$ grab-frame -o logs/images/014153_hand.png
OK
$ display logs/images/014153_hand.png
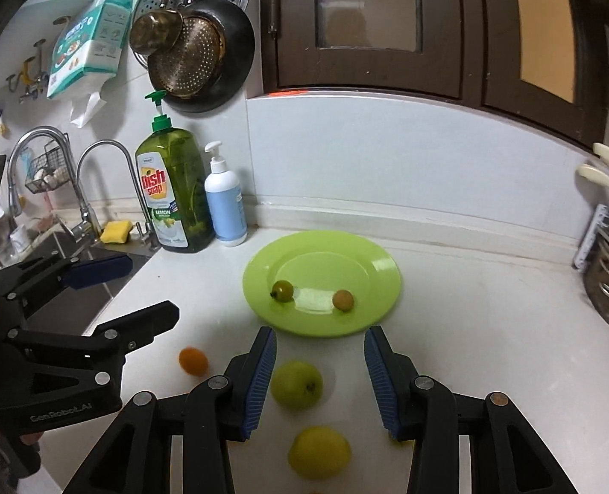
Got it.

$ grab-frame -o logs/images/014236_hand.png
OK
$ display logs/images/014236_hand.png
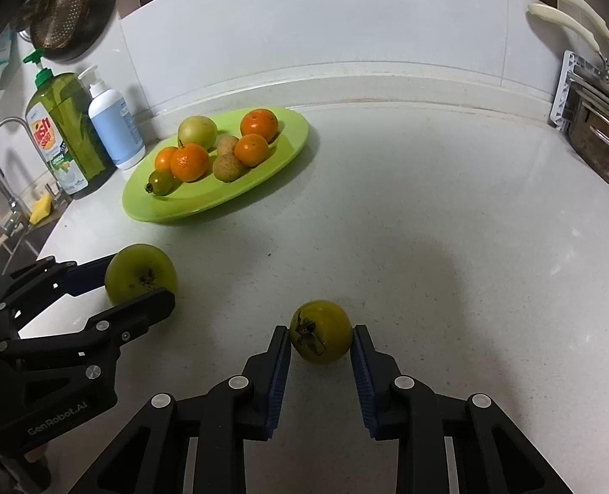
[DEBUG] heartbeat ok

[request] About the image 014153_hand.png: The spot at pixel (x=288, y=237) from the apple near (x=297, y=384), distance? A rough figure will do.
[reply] 28cm
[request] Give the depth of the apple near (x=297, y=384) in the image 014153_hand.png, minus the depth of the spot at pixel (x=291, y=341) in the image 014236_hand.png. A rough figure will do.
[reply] 10cm
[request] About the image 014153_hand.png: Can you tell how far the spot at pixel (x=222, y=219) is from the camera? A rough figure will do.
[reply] 43cm
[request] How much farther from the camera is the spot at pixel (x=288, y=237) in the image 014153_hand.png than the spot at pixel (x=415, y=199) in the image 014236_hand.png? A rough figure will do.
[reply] 25cm
